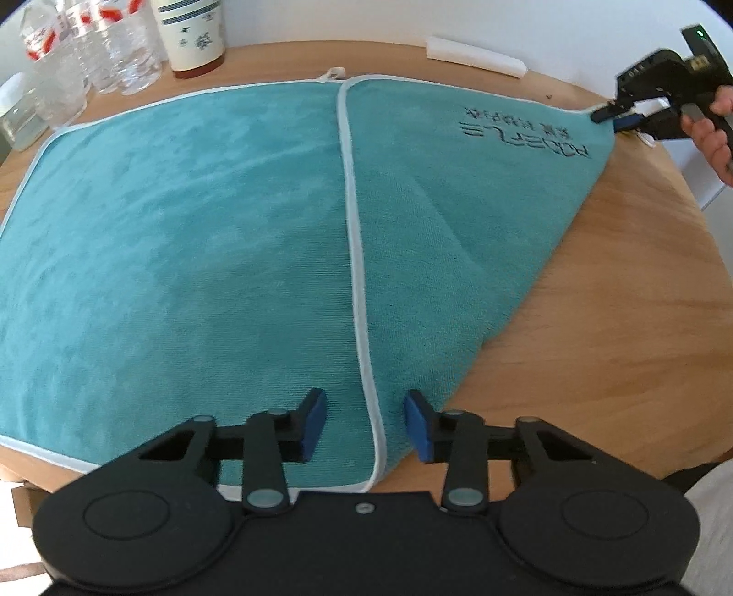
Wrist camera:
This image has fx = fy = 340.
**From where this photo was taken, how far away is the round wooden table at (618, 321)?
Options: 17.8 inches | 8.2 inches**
8.2 inches

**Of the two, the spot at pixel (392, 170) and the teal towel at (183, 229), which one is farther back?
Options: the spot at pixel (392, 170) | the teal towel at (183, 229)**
the spot at pixel (392, 170)

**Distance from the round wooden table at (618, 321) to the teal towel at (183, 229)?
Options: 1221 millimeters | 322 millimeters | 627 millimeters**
322 millimeters

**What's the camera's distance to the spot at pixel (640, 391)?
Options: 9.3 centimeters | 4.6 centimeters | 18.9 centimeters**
18.9 centimeters

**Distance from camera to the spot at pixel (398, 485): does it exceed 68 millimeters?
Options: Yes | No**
Yes

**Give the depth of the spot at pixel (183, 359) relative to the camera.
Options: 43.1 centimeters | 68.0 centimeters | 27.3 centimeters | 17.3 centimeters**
17.3 centimeters

